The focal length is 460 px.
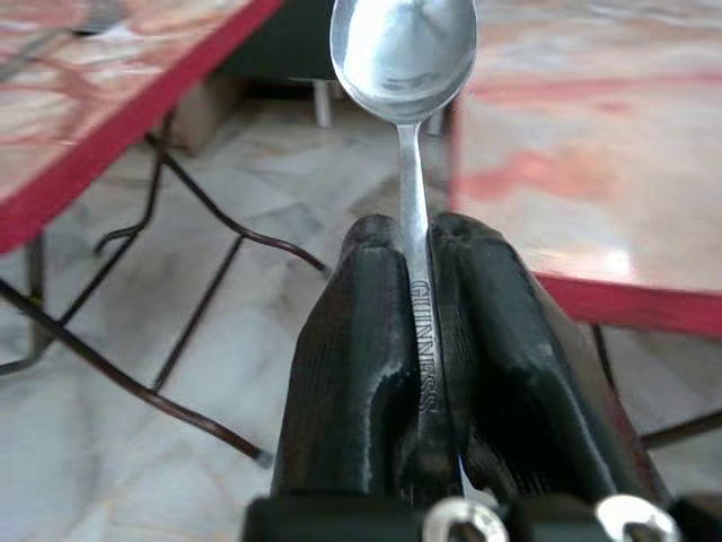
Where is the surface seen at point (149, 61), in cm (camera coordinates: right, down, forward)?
(-12.4, -12.0, 26.4)

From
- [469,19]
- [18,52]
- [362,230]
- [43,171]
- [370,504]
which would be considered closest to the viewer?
[370,504]

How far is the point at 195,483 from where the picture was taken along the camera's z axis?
2.731ft

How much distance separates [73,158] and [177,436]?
0.83 metres

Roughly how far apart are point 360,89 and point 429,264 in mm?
64

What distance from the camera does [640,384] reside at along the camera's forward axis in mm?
944

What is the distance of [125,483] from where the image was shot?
83.6cm

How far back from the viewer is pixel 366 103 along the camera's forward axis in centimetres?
13.4

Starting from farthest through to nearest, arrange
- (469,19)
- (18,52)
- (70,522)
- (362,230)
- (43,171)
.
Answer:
1. (70,522)
2. (18,52)
3. (43,171)
4. (469,19)
5. (362,230)

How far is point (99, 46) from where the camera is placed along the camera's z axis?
27.2 centimetres

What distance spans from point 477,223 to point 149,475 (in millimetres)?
949

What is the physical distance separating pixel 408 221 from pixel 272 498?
0.09m

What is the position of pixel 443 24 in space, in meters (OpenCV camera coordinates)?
(0.024, -0.070, 0.130)

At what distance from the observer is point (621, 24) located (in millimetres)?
257

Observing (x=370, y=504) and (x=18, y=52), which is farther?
(x=18, y=52)

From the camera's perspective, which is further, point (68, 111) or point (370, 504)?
point (68, 111)

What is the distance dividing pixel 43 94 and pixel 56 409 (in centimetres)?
94.7

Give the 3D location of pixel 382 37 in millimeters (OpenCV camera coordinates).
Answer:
(7, -66, 131)

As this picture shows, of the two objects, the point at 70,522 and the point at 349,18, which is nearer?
the point at 349,18

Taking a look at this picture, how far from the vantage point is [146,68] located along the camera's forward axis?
0.26 m

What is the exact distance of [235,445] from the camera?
0.81 metres

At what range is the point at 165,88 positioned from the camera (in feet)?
0.88
